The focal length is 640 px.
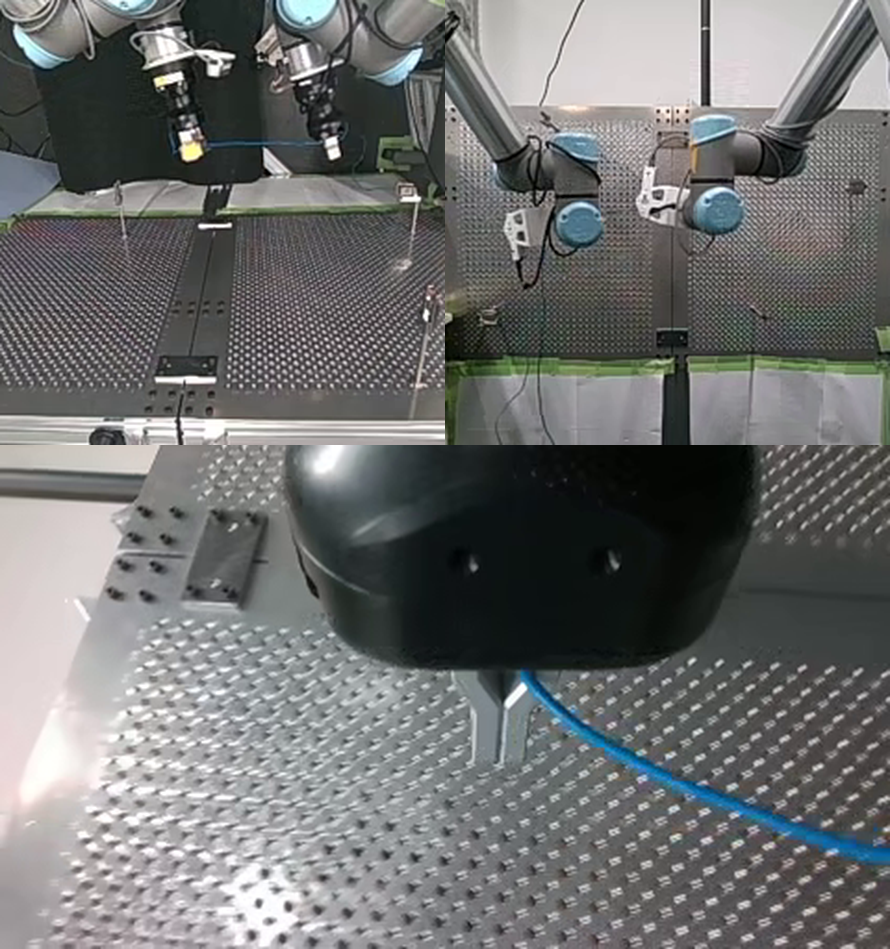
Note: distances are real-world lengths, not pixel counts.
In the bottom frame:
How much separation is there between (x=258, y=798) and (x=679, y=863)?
11.42 inches

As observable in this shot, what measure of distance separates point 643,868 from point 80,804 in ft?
1.293

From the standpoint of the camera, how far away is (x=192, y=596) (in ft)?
1.726

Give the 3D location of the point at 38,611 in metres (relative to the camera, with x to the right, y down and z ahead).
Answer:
(-0.365, -0.093, 0.565)

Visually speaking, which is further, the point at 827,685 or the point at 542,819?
the point at 827,685

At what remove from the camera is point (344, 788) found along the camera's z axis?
453 millimetres

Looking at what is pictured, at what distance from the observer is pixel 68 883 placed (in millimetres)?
434

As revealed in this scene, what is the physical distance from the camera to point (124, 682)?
0.499m

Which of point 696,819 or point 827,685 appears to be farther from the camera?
point 827,685

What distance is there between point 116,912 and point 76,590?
0.307 m

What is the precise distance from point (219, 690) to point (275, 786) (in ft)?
0.313

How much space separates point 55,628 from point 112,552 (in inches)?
3.62

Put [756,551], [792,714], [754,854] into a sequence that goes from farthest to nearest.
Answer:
[756,551] > [792,714] > [754,854]

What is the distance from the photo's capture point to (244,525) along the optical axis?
21.93 inches

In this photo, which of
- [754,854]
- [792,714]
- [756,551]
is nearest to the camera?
[754,854]

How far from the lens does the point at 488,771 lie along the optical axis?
1.486 ft

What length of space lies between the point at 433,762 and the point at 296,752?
0.101m

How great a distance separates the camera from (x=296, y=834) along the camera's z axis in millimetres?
440

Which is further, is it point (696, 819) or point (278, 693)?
point (278, 693)

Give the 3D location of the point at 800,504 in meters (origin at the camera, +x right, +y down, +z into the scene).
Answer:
(0.296, -0.180, 0.544)

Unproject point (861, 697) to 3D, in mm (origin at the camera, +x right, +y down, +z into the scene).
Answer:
(298, -14, 465)

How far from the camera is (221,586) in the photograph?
0.529m

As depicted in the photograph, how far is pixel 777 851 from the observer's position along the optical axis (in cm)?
42.0
